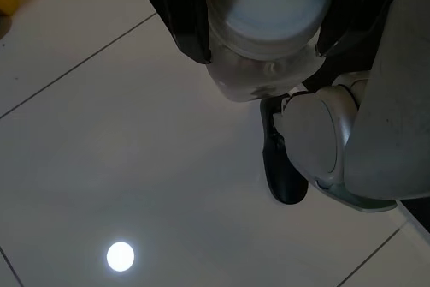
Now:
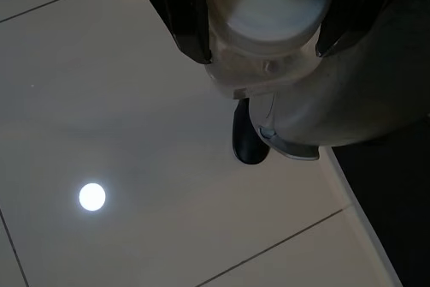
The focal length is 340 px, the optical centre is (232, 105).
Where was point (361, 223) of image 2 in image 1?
[422, 238]
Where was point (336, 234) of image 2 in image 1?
[400, 256]
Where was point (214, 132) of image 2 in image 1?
[247, 178]
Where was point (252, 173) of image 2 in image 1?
[295, 213]
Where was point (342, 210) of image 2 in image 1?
[399, 229]
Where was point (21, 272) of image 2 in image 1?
out of view
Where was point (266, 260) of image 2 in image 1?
out of view
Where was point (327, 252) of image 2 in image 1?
[397, 279]
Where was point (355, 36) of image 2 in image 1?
on the gripper
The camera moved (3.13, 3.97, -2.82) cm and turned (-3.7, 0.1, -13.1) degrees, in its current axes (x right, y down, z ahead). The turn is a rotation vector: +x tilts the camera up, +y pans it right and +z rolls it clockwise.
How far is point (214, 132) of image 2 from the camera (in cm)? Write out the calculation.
Same point in image 1: (247, 178)
Lens distortion: small
With the camera's turn undone = (247, 178) rotated by (3.7, -0.1, 13.1) degrees = (232, 157)
Parallax in y = 157 − 132 = 25 px
Pixels from centre = 157 − 105 = 52 px
Depth = (focal length × move down − pixels from centre × move ahead) ÷ parallax = (340 × 3.97 − 52 × (-2.82)) ÷ 25 = (1349.8 − (-146.64)) ÷ 25 = 1496.44 ÷ 25 = 59.9 cm
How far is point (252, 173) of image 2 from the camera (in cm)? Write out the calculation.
Same point in image 1: (295, 213)
Lens distortion: small
With the camera's turn undone = (295, 213) rotated by (3.7, -0.1, 13.1) degrees = (270, 201)
Parallax in y = 201 − 173 = 28 px
Pixels from centre = 201 − 105 = 96 px
Depth = (focal length × move down − pixels from centre × move ahead) ÷ parallax = (340 × 3.97 − 96 × (-2.82)) ÷ 28 = (1349.8 − (-270.72)) ÷ 28 = 1620.52 ÷ 28 = 57.9 cm
